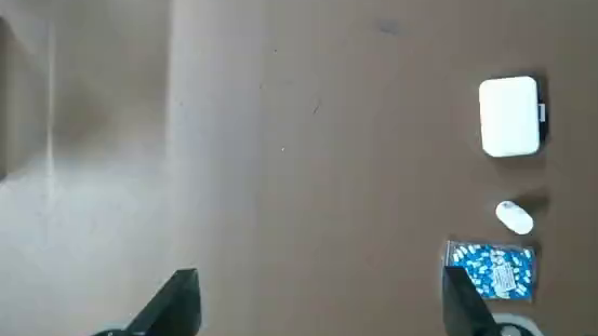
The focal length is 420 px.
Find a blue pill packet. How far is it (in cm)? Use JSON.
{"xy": [501, 271], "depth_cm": 62.3}
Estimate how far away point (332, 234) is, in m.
0.622
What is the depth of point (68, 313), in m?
0.627
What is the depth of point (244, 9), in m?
0.583
